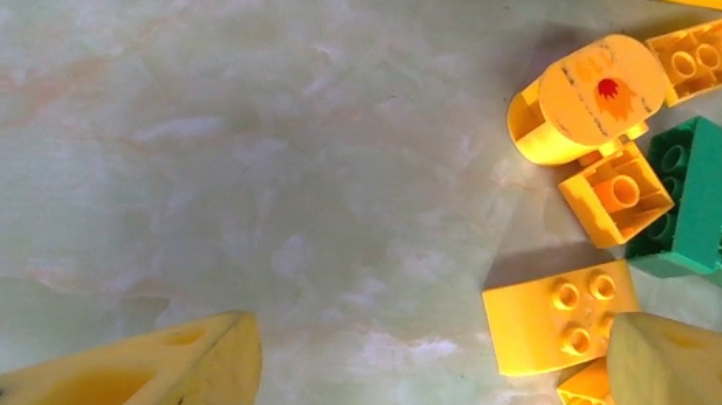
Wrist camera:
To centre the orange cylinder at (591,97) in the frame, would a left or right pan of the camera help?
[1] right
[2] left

1

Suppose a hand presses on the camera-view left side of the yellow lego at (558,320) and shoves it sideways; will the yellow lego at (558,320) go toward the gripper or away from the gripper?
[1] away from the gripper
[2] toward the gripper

1

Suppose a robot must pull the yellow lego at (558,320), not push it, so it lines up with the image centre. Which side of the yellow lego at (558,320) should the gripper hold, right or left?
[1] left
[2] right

1

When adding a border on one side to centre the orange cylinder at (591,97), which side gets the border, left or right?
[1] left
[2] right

2

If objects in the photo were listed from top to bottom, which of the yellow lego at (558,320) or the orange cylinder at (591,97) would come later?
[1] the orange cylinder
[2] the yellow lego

2

